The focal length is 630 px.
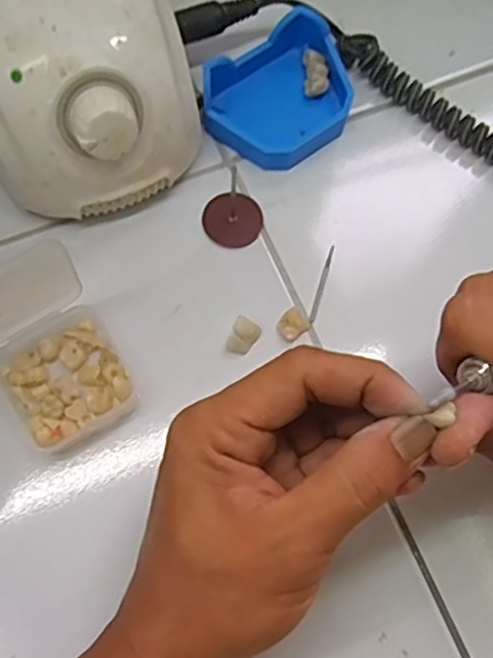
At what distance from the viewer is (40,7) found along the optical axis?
0.278 m

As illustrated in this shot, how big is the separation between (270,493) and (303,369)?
0.155ft

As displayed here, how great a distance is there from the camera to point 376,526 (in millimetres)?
292

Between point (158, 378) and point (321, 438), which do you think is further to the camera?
point (158, 378)

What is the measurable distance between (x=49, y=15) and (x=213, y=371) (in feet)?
0.550

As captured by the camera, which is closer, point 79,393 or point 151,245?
point 79,393

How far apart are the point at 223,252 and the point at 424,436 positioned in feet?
0.511

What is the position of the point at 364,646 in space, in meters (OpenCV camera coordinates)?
(0.053, 0.143, 0.271)

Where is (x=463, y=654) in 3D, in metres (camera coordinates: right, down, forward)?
(0.098, 0.148, 0.274)

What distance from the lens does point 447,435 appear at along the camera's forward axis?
213mm

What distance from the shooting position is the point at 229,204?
33.9 centimetres

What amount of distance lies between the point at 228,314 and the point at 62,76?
0.417 feet

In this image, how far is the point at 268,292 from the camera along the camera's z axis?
1.073 feet

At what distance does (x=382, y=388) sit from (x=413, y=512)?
10.5 centimetres

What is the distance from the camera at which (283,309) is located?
0.324 m

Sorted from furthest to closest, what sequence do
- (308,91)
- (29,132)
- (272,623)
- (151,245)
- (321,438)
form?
(308,91)
(151,245)
(29,132)
(321,438)
(272,623)

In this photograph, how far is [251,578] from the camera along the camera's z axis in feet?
0.674

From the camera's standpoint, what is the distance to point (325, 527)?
20.7 cm

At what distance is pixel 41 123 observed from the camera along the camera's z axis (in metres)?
0.285

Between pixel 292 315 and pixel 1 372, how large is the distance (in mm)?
142

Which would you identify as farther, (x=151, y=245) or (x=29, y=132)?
(x=151, y=245)

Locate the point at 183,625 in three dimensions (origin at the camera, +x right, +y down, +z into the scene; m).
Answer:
(-0.022, 0.102, 0.209)

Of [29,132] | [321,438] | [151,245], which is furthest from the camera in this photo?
[151,245]
